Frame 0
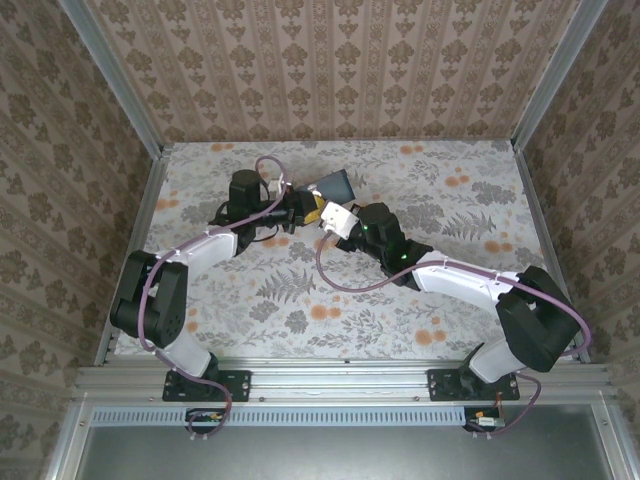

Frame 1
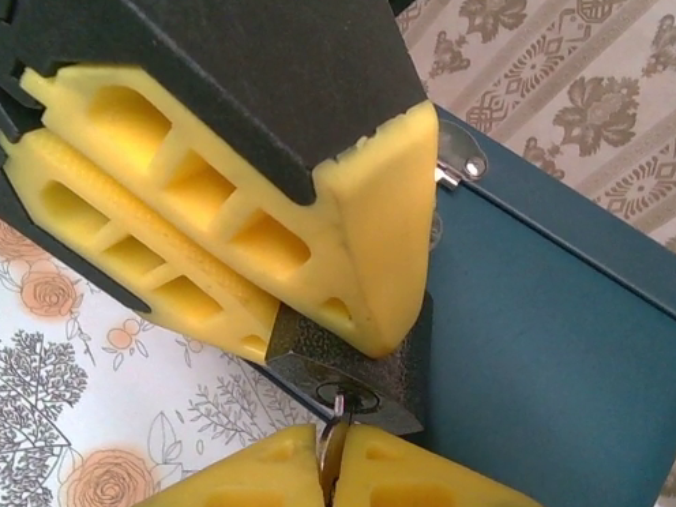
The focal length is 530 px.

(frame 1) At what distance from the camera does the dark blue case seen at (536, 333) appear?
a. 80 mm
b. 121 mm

b

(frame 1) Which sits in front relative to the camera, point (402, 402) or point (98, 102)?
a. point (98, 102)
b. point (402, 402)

a

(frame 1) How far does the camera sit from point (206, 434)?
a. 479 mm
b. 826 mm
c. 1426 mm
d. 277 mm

d

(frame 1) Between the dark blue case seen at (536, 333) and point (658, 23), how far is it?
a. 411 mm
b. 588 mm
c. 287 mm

a

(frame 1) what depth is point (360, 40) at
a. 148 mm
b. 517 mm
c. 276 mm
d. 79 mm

d

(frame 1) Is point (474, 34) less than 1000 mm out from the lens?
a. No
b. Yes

b

